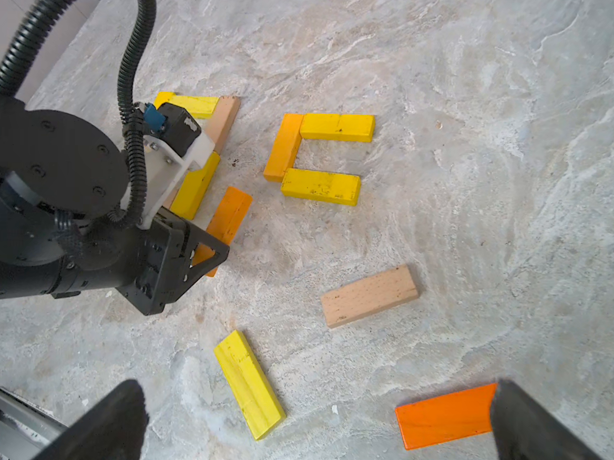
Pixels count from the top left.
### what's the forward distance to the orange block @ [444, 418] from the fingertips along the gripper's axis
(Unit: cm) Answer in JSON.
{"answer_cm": 11.4}

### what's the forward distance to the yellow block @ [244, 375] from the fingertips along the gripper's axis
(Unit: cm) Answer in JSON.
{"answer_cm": 16.4}

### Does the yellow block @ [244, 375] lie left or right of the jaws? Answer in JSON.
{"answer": "left"}

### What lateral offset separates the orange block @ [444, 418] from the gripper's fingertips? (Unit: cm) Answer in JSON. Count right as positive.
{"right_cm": 10.3}

